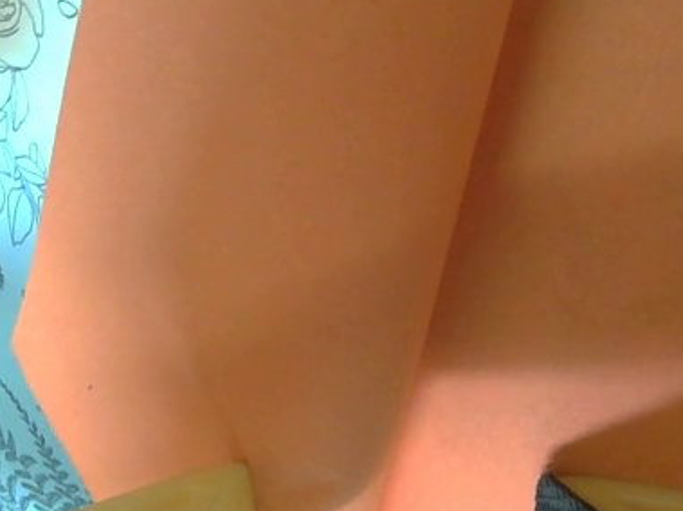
the surface at (x=283, y=170) depth (from camera) = 7.5 cm.
depth of the surface at (x=121, y=114) = 8.0 cm.
depth to the surface at (x=451, y=382) = 9.0 cm.
measured depth of the surface at (x=346, y=418) = 8.9 cm.
depth to the surface at (x=130, y=508) = 7.9 cm.
